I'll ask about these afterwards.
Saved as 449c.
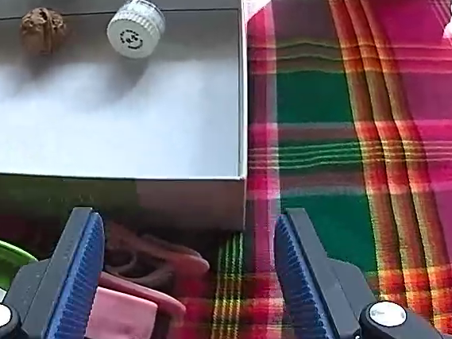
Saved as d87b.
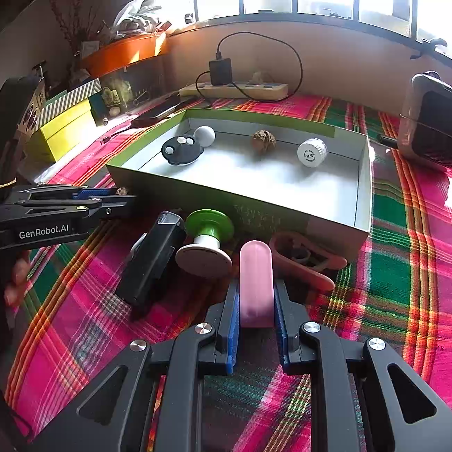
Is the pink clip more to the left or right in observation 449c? left
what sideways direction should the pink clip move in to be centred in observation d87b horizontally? left
